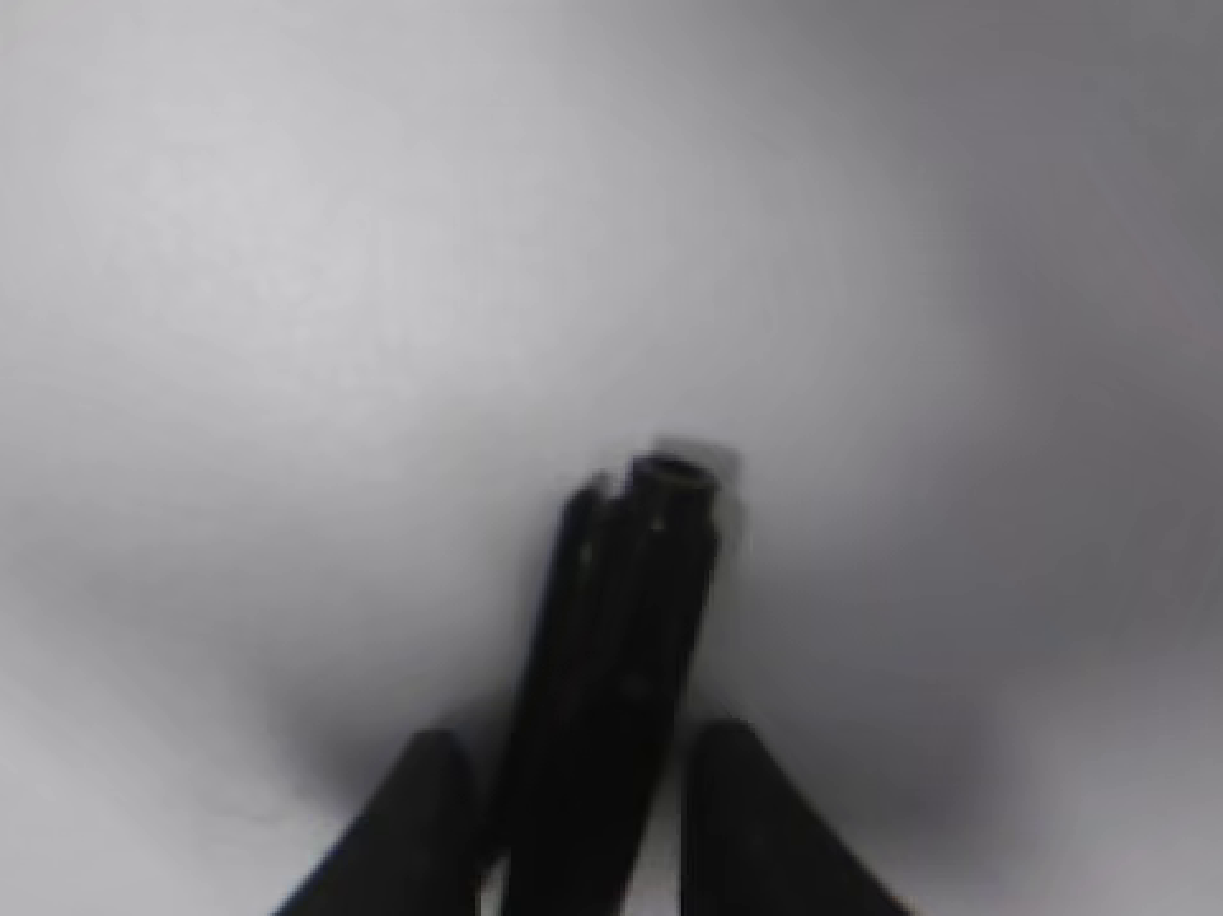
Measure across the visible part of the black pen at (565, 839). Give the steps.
True span ≈ 1.3 cm
Opposite edges: (494, 822), (634, 857)
Span in pixels = sqrt((634 - 494)^2 + (857 - 822)^2) = 144 px
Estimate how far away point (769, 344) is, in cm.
10.2
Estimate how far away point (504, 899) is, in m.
0.114
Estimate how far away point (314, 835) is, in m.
0.120
